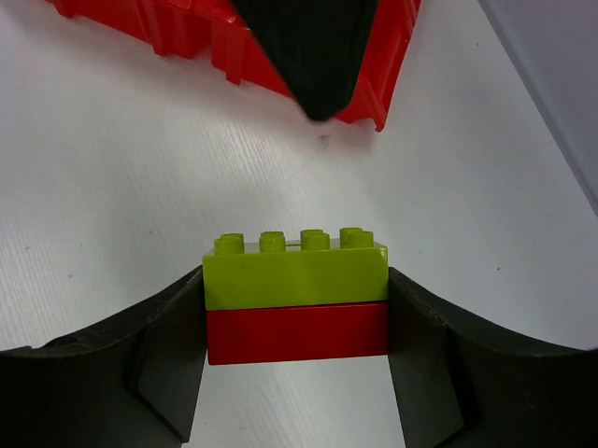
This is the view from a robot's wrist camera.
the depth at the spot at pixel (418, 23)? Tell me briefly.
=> Seen from the camera, the spot at pixel (418, 23) lies at a depth of 0.406 metres.
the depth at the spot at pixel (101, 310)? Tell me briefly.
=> Seen from the camera, the spot at pixel (101, 310) lies at a depth of 0.285 metres.
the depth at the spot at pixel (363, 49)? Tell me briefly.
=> Seen from the camera, the spot at pixel (363, 49) lies at a depth of 0.086 metres.
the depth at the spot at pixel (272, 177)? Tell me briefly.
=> Seen from the camera, the spot at pixel (272, 177) lies at a depth of 0.335 metres.
